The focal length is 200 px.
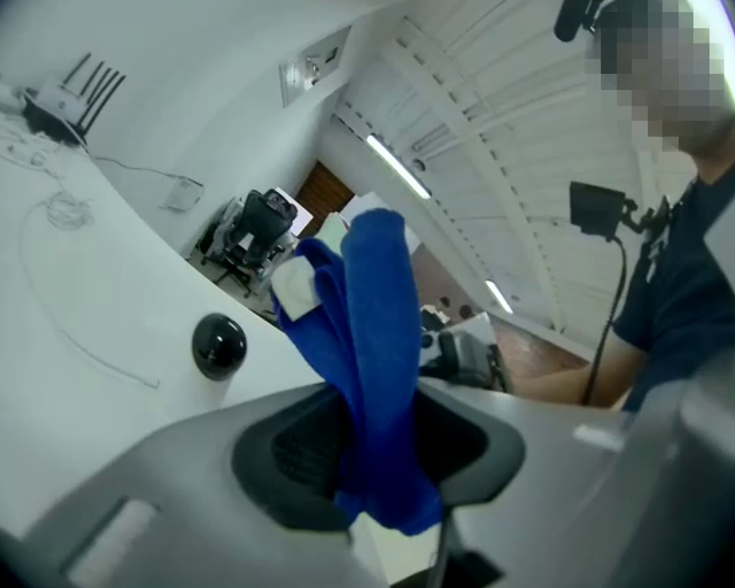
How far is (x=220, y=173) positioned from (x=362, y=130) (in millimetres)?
2497

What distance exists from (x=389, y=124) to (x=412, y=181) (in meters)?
0.92

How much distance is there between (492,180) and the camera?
180.0cm

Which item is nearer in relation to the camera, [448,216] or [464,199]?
[464,199]

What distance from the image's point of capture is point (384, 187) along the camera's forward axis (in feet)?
11.01

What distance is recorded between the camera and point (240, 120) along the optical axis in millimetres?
801

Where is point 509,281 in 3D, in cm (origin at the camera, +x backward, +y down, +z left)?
(-366.0, -23.0, -291.0)

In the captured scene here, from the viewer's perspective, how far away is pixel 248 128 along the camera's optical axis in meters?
0.93

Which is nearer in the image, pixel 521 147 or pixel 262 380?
pixel 262 380

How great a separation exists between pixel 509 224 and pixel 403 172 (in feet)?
5.45

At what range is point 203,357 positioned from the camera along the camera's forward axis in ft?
0.46

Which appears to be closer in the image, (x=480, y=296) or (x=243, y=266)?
(x=243, y=266)

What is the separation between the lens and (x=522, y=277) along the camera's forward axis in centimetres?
317.3

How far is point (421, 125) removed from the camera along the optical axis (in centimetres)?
195.4

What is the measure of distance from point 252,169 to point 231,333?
77.25 inches

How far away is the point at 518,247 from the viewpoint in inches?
104.08

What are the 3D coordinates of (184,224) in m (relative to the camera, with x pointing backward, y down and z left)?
(-1.057, -0.459, 1.267)

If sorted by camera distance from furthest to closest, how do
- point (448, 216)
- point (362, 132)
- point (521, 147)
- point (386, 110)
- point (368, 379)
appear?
point (448, 216) → point (362, 132) → point (386, 110) → point (521, 147) → point (368, 379)

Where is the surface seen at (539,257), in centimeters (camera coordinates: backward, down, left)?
(-231.8, -48.8, -244.0)

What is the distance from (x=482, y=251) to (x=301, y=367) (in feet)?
13.44

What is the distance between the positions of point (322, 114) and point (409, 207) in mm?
2165

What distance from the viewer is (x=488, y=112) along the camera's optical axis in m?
1.26

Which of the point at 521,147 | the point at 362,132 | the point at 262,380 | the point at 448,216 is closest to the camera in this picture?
the point at 262,380
